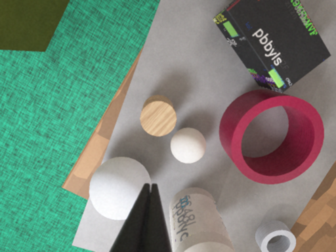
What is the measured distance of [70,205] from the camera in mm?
1070

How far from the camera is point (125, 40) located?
2.883 ft

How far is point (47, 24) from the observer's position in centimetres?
77.2

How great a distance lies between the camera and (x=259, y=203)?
0.31 meters

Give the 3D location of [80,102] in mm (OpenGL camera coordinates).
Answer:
(-354, 95, -937)

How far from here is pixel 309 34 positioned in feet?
0.66

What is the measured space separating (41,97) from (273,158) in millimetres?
918

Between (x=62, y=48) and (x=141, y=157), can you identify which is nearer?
(x=141, y=157)

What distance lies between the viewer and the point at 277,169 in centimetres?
25.6

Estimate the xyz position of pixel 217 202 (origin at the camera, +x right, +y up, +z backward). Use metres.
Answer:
(0.066, -0.102, -0.306)

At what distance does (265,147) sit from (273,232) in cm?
11.4

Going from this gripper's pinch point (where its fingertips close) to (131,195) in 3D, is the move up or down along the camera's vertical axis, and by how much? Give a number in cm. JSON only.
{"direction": "down", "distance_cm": 2.3}

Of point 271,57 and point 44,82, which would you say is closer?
point 271,57

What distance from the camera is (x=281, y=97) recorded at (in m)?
0.22

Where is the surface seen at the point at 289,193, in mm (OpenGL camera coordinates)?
(163, -90, -308)

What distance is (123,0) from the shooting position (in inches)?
33.05

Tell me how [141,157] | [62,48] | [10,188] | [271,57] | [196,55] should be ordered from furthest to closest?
[10,188]
[62,48]
[141,157]
[196,55]
[271,57]

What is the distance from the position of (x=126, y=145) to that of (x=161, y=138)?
0.142 ft

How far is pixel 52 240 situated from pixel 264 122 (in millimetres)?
1218

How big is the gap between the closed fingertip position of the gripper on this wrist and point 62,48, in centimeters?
88.7

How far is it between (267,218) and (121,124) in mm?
236

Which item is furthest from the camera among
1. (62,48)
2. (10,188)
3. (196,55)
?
(10,188)

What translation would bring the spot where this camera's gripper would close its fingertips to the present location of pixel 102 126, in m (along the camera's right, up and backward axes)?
(-0.065, 0.044, -0.117)

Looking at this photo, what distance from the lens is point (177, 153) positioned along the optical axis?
0.25m

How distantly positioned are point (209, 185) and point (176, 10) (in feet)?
0.69

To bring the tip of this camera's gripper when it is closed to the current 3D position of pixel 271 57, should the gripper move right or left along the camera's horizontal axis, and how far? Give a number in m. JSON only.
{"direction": "right", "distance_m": 0.104}
